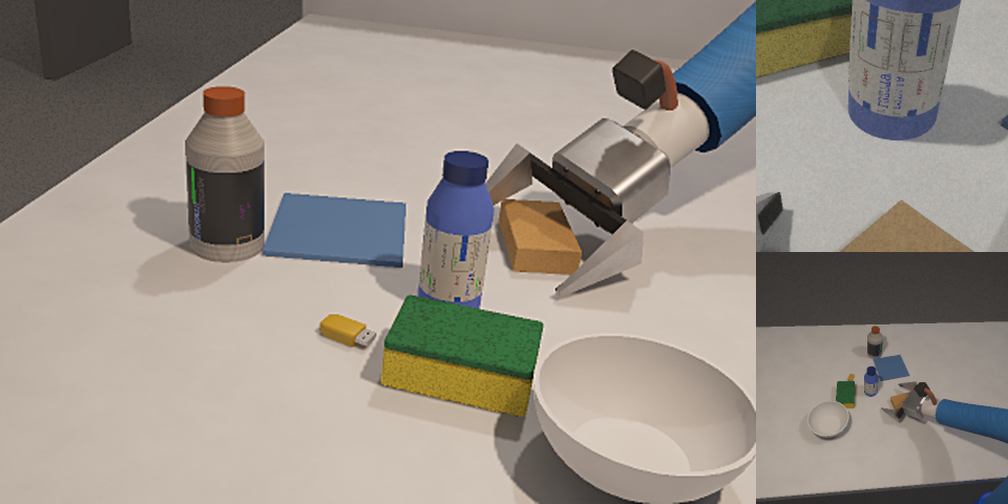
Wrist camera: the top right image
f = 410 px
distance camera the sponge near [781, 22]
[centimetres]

20.8 cm.

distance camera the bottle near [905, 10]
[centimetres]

15.0 cm.

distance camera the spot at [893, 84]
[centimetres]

17.3 cm.

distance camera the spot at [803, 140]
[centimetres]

19.0 cm.

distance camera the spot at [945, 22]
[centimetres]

15.9 cm.

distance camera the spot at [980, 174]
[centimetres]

18.2 cm.

